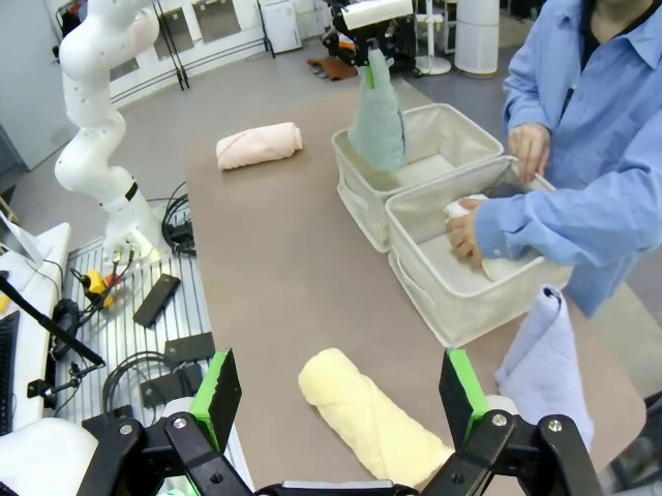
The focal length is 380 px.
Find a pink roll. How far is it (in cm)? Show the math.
Location: (249, 147)
Edge pixels: (216, 153), (302, 136)
Size in pixels = √((302 − 216)² + (153 − 136)²) = 88 px
Physical size ≈ 22.0 cm
Distance from the camera = focal length × physical size ÷ size in pixels = 380 × 22.0 ÷ 88 = 95.0 cm
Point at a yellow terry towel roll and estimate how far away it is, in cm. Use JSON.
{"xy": [394, 446], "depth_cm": 40.4}
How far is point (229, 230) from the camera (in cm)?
79.1
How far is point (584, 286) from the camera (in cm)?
61.4
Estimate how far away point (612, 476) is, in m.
0.878
